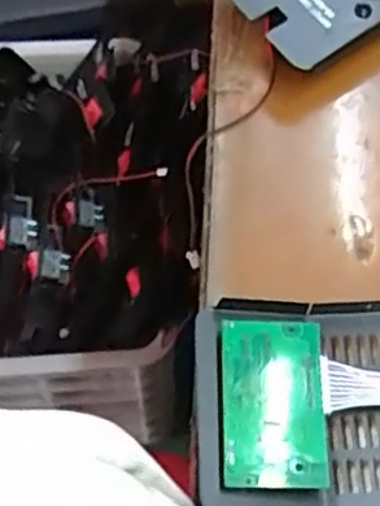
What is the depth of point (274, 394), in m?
0.340
